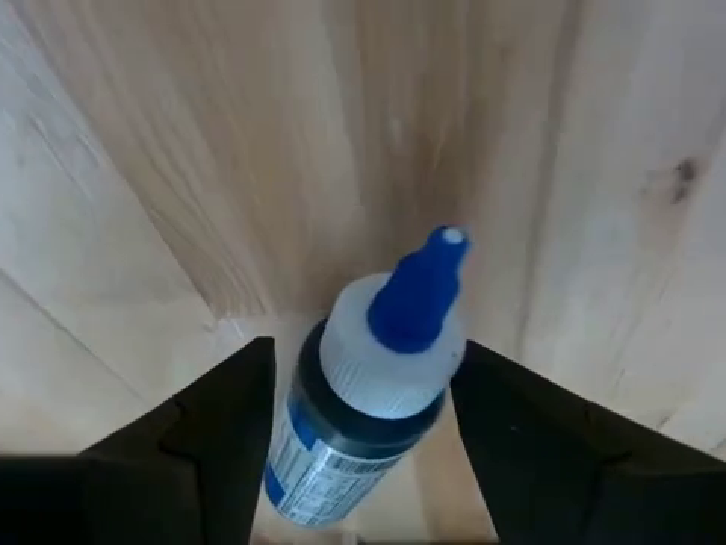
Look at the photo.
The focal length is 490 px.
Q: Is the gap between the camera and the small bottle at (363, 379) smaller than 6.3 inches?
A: Yes.
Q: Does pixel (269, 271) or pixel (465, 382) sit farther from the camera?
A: Pixel (269, 271).
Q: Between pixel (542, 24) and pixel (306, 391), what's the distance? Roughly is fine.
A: 3 inches.
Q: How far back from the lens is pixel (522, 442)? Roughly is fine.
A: 3 inches.
